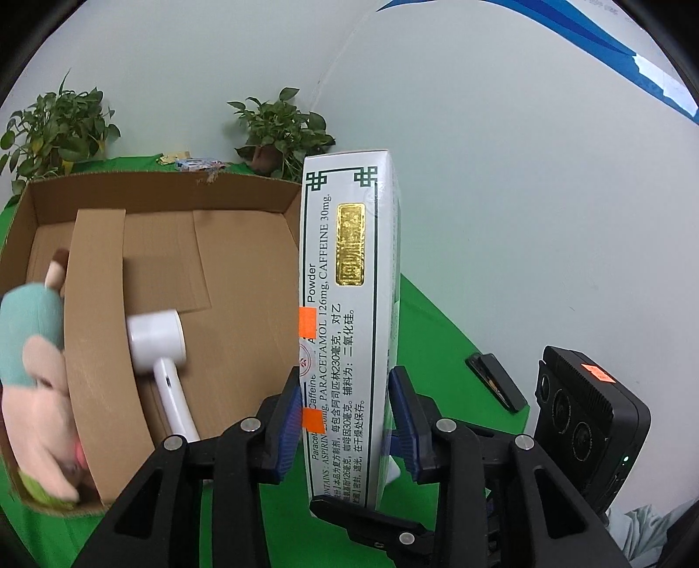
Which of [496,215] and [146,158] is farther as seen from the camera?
[146,158]

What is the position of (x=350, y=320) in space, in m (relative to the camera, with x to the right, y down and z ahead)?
(0.000, 0.007, 0.103)

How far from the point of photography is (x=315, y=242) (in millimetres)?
104

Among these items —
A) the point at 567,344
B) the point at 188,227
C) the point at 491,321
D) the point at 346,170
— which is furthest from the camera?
the point at 491,321

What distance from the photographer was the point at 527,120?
20.27 inches

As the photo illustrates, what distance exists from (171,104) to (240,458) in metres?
1.361

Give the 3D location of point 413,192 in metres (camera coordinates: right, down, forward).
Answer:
(0.213, -0.369, 0.850)

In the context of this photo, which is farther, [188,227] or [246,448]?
[188,227]

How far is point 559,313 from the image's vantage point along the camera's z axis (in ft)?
1.852

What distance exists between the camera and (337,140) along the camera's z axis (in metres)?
1.076

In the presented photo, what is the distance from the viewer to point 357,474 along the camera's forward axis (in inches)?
4.23

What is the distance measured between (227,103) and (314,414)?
1.382 meters

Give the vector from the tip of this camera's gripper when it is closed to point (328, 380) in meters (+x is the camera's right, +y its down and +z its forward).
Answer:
(-0.009, -0.002, -0.023)

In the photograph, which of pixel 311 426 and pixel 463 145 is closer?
pixel 311 426

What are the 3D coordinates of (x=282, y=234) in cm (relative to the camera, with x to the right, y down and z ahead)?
(-13.0, -12.6, 49.4)

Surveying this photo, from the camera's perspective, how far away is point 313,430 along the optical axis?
111mm

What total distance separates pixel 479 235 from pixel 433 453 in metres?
0.766

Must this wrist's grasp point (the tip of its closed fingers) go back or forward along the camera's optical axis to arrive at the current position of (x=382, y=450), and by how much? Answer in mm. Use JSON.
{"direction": "back", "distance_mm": 23}

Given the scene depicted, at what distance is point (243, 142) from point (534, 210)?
131.4cm

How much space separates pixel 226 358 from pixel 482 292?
69.1 centimetres

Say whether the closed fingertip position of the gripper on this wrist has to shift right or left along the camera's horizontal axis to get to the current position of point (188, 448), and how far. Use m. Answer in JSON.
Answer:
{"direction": "left", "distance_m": 0.054}

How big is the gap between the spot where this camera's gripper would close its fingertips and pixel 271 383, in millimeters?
237

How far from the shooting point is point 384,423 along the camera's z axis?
0.106 metres

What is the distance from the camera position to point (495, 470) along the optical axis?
0.063m

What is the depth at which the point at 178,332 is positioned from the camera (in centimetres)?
24.2

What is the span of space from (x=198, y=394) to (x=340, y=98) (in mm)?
1313

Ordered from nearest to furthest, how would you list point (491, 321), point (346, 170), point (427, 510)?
point (346, 170) < point (427, 510) < point (491, 321)
